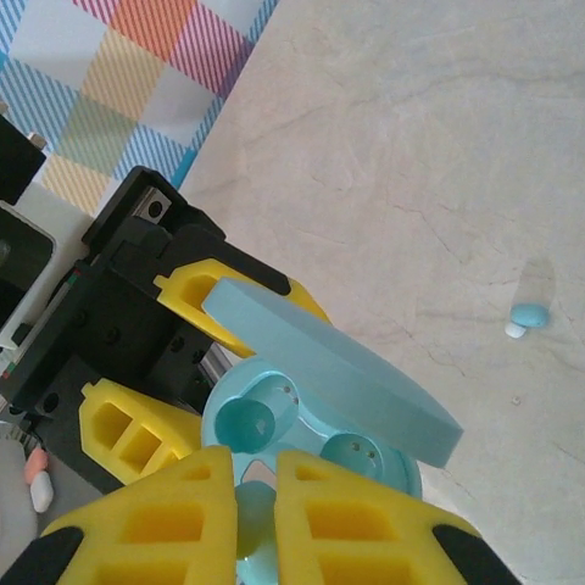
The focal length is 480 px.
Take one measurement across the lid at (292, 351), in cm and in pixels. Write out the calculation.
Actual span ≈ 5.5 cm
Endpoints: (207, 297), (451, 452)
Span in the image = sqrt((451 - 207)^2 + (452 - 297)^2) = 289 px
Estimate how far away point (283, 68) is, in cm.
57.2
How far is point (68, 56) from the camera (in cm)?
58.2
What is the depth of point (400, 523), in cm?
6.4
